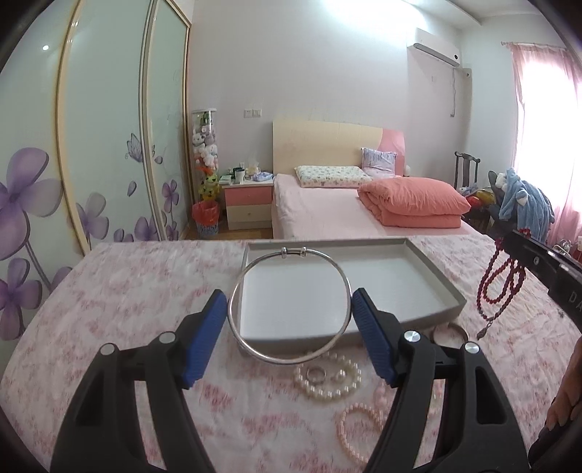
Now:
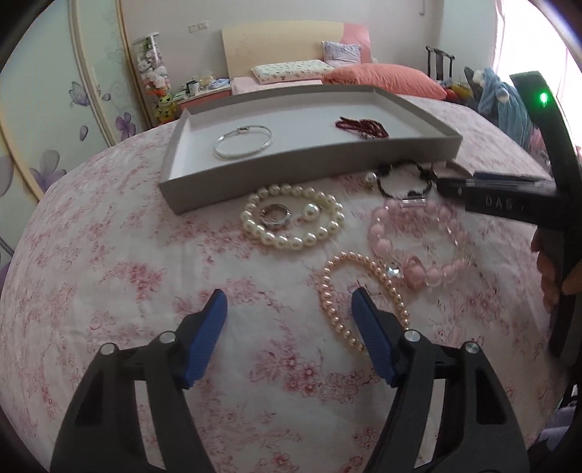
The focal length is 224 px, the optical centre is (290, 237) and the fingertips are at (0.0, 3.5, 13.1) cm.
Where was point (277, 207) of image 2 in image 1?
[318, 369]
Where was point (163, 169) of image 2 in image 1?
[235, 319]
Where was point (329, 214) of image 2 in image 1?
[351, 376]
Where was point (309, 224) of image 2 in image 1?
[338, 383]
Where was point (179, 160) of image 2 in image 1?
[243, 307]
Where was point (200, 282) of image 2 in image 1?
[262, 410]
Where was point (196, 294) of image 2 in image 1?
[259, 417]
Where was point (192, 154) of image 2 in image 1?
[252, 299]
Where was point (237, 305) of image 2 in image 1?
[286, 428]
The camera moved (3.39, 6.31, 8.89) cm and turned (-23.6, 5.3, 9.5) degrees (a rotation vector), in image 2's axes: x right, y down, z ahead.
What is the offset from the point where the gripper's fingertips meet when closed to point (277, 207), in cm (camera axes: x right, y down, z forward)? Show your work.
Match in image 1: (318, 369)
Lens distortion: too large to triangulate
Depth by eye ≈ 16.8 cm
Right of the camera = (x - centre x) × depth / focal length = (277 - 290) × 16.8 / 224 = -1.0 cm
Down from the camera = (y - centre y) × depth / focal length = (207 - 237) × 16.8 / 224 = -2.2 cm
Offset = (right, down, depth) - fingertips = (-1.0, -2.2, 16.8) - (0.0, 3.5, 13.1) = (-1.0, -5.7, 3.7) cm
Would the fingertips close on that exact spot? no
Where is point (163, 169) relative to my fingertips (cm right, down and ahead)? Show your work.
Match in image 1: (235, 319)
Lens distortion: too large to triangulate
Depth by eye ≈ 16.2 cm
Right of the camera ≈ -10.8 cm
Down from the camera ≈ -5.8 cm
Offset = (right, down, depth) - fingertips = (-10.8, -5.8, 16.2) - (0.0, 3.5, 13.1) = (-10.8, -9.3, 3.1) cm
Would the fingertips close on that exact spot? no
